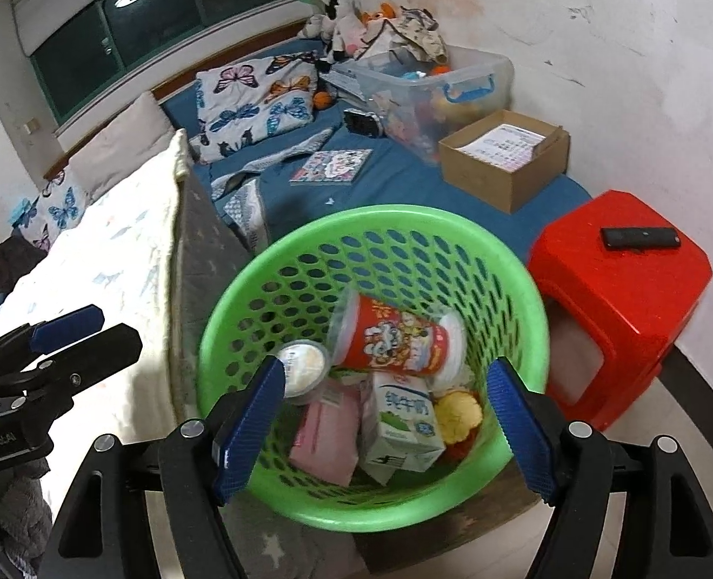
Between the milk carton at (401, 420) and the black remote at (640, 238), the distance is 18.1 in.
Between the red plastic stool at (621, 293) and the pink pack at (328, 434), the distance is 16.5 in.
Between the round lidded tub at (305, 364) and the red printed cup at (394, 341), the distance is 3.4 in.
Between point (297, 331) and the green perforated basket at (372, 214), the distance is 6.0 in.
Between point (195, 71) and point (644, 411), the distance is 94.0 in.
